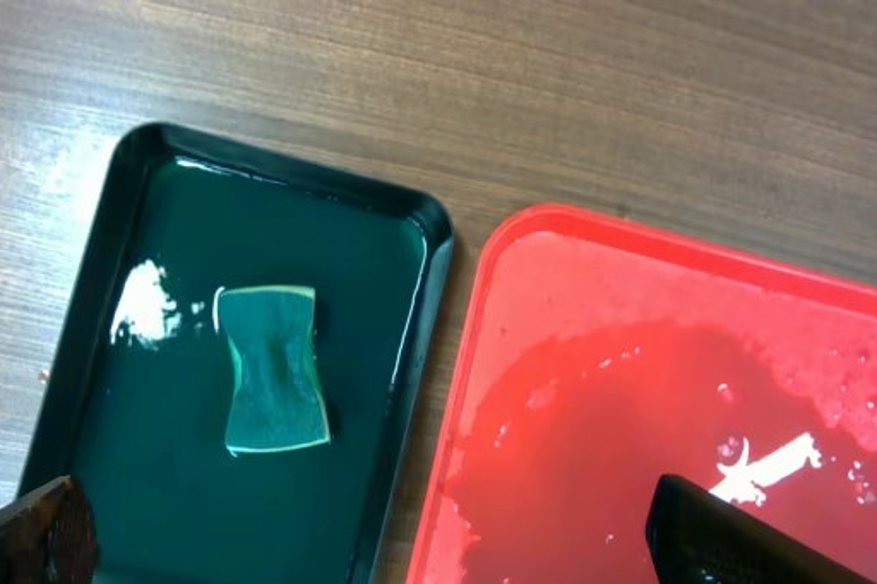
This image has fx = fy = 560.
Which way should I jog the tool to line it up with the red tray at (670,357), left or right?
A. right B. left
A. right
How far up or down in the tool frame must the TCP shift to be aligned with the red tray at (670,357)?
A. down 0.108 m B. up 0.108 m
A. down 0.108 m
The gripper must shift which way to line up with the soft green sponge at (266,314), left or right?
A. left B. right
A. left
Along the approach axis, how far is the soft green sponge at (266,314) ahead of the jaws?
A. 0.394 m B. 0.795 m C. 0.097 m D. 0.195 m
D. 0.195 m
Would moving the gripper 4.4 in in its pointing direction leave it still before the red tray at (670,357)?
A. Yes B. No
A. Yes
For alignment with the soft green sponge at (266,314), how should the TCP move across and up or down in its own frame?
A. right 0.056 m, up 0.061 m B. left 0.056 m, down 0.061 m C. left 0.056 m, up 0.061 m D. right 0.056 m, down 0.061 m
B. left 0.056 m, down 0.061 m
